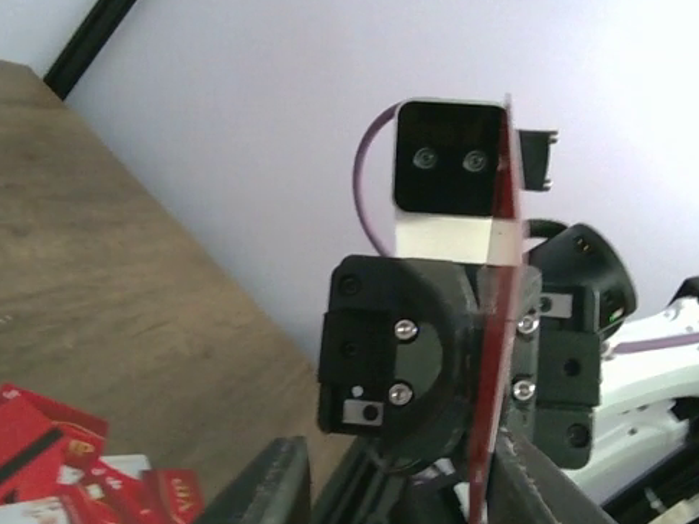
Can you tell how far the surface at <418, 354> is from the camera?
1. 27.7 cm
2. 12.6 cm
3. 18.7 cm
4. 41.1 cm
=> 3
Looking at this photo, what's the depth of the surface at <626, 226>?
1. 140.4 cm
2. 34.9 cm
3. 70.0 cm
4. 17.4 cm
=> 3
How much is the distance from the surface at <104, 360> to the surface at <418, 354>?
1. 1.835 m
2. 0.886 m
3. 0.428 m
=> 3
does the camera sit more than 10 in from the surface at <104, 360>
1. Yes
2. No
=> 1
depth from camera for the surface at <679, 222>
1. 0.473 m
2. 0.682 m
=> 2
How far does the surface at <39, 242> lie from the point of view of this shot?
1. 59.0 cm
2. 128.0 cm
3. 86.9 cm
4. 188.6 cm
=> 1
